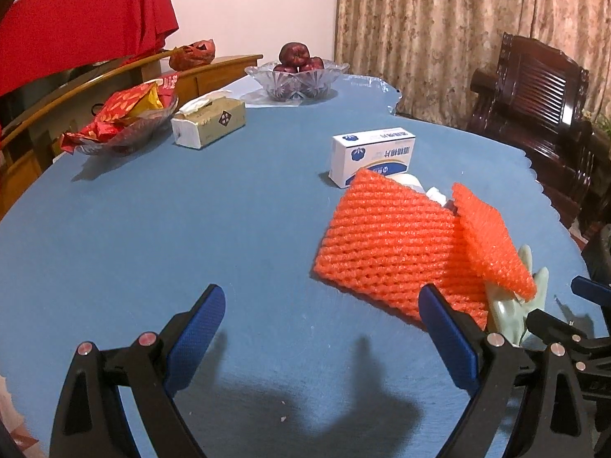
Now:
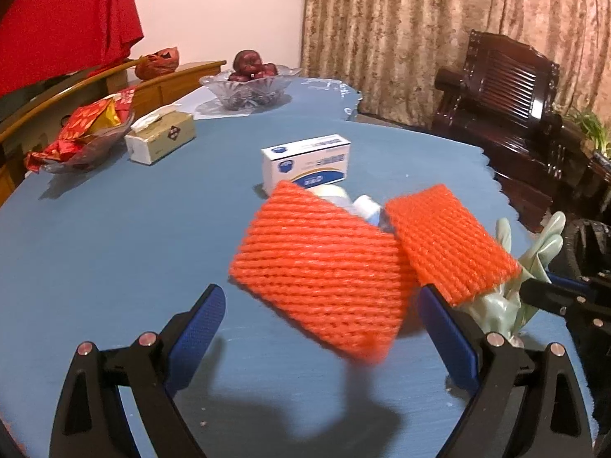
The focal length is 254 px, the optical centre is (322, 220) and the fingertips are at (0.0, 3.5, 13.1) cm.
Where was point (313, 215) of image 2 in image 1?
[401, 202]
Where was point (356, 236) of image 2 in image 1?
[442, 220]
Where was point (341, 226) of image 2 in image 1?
[427, 212]
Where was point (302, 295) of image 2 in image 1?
[405, 282]
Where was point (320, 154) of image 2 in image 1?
[389, 145]
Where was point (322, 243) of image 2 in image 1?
[414, 229]
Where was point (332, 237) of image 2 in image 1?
[422, 223]
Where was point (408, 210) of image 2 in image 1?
[472, 203]
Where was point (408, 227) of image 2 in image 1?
[475, 219]
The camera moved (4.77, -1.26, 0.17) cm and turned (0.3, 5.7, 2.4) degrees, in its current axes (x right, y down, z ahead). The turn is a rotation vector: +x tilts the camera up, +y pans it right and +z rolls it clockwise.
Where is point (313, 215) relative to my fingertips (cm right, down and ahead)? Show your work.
In image 1: (401, 202)
Lens distortion: small
With the camera's turn undone = (401, 202) rotated by (-0.3, -5.7, -2.4) degrees = (373, 201)
Shift in x = 373 - 313 = 60 px
Pixels from centre = 373 - 322 = 51 px
Depth = (focal length · move right - pixels from centre · move ahead) / shift = (254 · 4.77 - 51 · 0.17) / 60 = (1211.58 - 8.67) / 60 = 1202.91 / 60 = 20.0 cm
Right of the camera = (x - centre x) · depth / focal length = (313 - 322) · 20.0 / 254 = -0.7 cm
Down from the camera = (y - centre y) · depth / focal length = (215 - 220) · 20.0 / 254 = -0.4 cm
Offset = (right, down, depth) - fingertips = (-0.7, -0.4, 20.0) - (0.0, 3.5, 13.1) = (-0.7, -3.9, 6.9) cm
If I closed now, would that point be between the fingertips? no
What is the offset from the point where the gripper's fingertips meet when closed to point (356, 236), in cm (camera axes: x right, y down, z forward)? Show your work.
In image 1: (442, 220)
Lens distortion: too large to triangulate
Depth by eye ≈ 18.4 cm
Right of the camera = (x - centre x) · depth / focal length = (356 - 322) · 18.4 / 254 = 2.5 cm
Down from the camera = (y - centre y) · depth / focal length = (236 - 220) · 18.4 / 254 = 1.2 cm
Offset = (right, down, depth) - fingertips = (2.5, 1.2, 18.4) - (0.0, 3.5, 13.1) = (2.5, -2.3, 5.3) cm
If I closed now, would that point be between the fingertips? no
